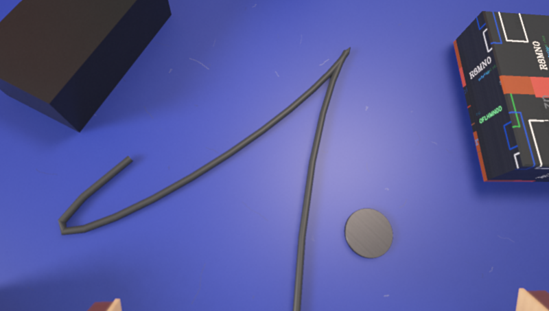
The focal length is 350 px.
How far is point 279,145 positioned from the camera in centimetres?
18.0

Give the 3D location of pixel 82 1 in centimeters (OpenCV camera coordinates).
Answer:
(-8.7, -6.9, 16.0)

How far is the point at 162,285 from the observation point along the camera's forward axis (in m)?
0.153

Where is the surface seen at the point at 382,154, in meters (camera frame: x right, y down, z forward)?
(0.057, 0.000, 0.185)

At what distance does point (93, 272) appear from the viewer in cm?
15.2

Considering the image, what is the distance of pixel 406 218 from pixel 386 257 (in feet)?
0.073

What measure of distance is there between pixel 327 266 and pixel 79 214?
115 millimetres

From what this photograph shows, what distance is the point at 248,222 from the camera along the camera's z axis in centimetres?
16.6

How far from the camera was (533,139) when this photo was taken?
0.165m

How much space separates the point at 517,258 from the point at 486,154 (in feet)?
0.174

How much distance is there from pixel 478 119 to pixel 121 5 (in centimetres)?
18.8

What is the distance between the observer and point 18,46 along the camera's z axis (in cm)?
15.0

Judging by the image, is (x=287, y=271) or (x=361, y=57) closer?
(x=287, y=271)

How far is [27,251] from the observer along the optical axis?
0.499 feet

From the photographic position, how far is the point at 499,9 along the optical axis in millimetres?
228

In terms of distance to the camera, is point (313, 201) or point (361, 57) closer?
point (313, 201)
